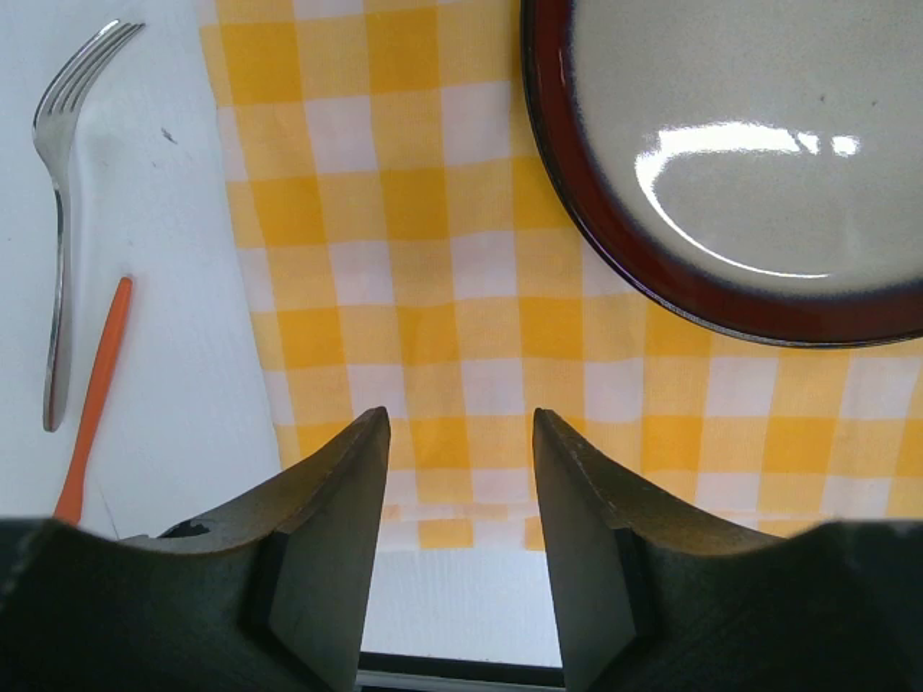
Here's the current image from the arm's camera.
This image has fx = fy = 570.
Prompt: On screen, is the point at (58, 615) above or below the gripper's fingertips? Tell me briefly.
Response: The point at (58, 615) appears below the gripper's fingertips in the camera image.

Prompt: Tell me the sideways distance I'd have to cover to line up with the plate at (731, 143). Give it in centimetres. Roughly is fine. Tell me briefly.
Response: Just about 9 centimetres right.

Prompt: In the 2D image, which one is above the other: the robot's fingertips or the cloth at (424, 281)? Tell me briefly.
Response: The cloth at (424, 281) appears above the robot's fingertips in the 2D image.

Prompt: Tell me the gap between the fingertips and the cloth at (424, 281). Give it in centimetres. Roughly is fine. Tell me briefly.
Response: Around 8 centimetres, I'd say.

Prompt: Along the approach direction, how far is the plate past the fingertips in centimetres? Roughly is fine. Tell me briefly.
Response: 9 centimetres or so.

